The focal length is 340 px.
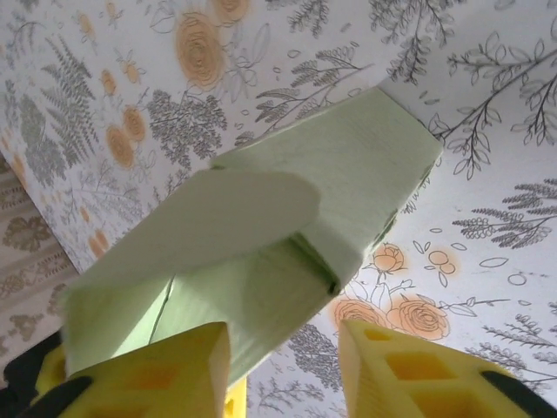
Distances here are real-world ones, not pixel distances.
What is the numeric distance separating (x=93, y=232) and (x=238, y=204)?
44.7cm

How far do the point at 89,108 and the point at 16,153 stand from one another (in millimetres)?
292

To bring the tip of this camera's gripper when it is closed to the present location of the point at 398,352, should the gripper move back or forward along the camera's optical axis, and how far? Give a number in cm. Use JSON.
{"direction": "back", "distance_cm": 2.2}

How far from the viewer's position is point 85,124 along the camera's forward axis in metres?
0.330

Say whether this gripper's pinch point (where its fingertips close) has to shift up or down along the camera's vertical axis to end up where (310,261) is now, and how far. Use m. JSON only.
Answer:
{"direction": "up", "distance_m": 0.025}

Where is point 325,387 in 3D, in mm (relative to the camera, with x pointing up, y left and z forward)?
(-140, -35, 265)

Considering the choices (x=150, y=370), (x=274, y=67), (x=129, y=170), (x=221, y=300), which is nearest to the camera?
(x=150, y=370)

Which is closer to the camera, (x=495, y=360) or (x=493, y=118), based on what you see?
(x=493, y=118)

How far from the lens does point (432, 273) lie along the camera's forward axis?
0.169m

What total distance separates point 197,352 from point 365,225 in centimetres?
4.9

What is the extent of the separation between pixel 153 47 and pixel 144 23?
0.016m

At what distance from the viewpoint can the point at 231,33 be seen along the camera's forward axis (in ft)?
0.599

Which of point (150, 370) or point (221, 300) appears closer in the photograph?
point (150, 370)

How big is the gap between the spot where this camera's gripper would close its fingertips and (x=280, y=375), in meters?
0.236

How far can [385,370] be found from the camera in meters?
0.065

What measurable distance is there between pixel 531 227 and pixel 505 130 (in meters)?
0.041

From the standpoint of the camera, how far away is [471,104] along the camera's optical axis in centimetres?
12.9

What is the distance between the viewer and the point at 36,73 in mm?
349

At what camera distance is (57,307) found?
59.4 cm

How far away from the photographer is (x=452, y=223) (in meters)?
0.152

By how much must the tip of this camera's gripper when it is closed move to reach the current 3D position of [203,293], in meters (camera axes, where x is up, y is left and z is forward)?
(0.012, 0.023, 0.001)

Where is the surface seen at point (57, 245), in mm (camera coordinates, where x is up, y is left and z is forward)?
(-68, 416, 624)

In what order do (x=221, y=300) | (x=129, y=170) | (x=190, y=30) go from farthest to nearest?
(x=129, y=170), (x=190, y=30), (x=221, y=300)

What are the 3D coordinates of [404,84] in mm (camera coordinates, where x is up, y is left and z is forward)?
(52, -51, 141)

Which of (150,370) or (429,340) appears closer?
(150,370)

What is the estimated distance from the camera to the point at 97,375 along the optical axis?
65mm

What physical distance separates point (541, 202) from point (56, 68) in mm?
390
